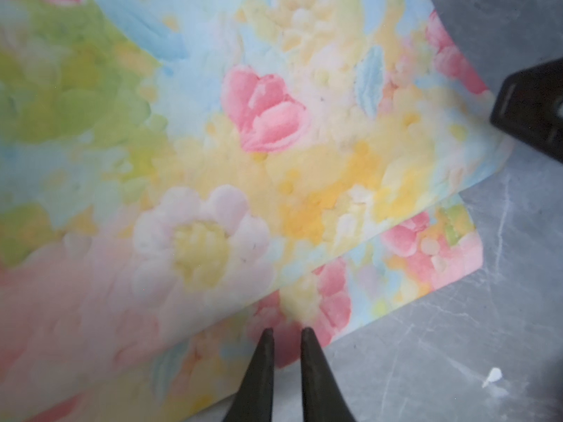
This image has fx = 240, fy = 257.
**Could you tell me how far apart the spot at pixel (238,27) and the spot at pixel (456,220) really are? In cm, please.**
12.5 centimetres

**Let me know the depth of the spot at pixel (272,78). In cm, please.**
9.4 centimetres

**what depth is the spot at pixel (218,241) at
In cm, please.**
8.4 centimetres

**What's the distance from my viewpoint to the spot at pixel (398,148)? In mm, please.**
91 millimetres

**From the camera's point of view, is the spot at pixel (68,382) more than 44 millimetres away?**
yes

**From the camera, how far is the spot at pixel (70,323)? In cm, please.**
7.7 centimetres

